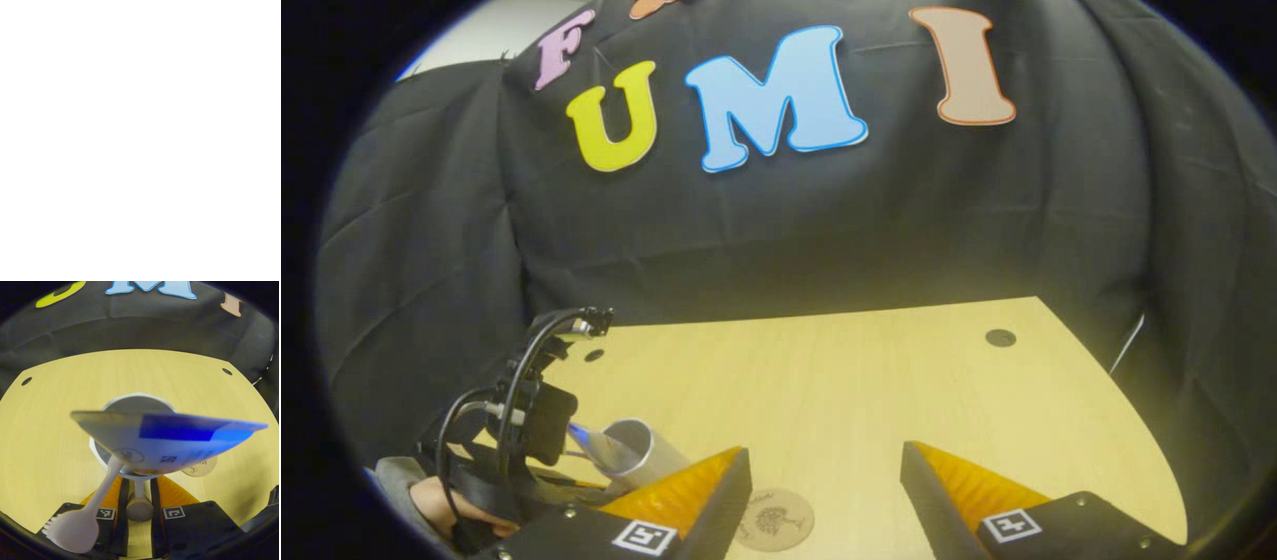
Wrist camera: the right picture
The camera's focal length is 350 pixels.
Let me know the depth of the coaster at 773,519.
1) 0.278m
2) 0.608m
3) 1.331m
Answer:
1) 0.278m
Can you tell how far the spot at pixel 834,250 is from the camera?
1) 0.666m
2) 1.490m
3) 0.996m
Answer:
1) 0.666m
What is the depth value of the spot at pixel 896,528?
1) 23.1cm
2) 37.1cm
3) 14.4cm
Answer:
1) 23.1cm
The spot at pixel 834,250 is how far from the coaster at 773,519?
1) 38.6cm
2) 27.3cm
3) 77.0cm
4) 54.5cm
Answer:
4) 54.5cm
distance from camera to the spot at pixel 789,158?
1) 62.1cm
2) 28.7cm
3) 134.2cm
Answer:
1) 62.1cm
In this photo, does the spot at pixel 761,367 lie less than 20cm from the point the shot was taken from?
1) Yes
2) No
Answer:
2) No
